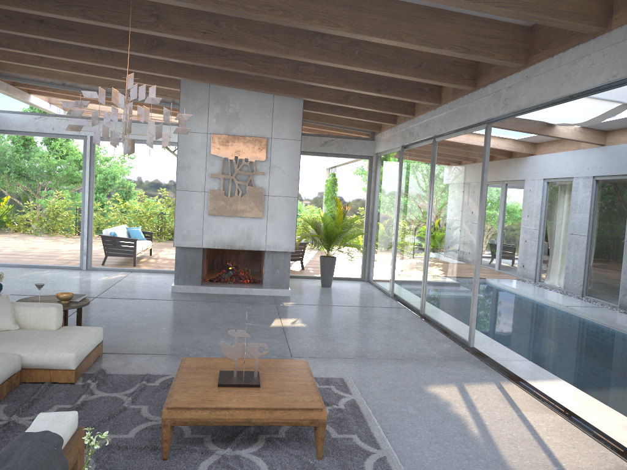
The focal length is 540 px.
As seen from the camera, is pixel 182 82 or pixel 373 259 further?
pixel 373 259

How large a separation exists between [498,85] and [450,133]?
163cm

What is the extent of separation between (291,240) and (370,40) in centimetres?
465

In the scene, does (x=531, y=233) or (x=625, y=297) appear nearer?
(x=625, y=297)

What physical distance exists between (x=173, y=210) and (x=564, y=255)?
848 cm

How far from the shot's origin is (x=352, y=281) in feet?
38.0

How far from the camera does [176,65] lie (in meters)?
8.28

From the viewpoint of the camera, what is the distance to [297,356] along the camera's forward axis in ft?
19.2

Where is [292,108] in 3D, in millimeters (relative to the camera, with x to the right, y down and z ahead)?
(-356, -2132, 9154)

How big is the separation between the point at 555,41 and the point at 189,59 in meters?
4.49

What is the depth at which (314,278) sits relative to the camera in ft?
37.9

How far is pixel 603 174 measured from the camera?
10.7 metres

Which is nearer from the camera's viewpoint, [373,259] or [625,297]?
[625,297]

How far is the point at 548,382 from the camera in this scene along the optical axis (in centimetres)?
548

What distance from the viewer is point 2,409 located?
404 centimetres

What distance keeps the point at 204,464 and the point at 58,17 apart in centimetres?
504

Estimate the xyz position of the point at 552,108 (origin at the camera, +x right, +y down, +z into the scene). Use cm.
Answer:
(394, -208, 895)

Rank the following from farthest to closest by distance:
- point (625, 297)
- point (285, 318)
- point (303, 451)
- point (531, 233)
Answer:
point (531, 233)
point (625, 297)
point (285, 318)
point (303, 451)

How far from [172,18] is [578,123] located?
725cm

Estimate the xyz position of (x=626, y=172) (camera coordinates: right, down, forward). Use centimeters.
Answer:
(578, -116, 1002)

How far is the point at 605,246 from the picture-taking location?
10598 millimetres

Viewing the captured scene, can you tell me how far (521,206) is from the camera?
13883 mm

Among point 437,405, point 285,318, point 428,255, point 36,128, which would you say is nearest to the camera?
point 437,405
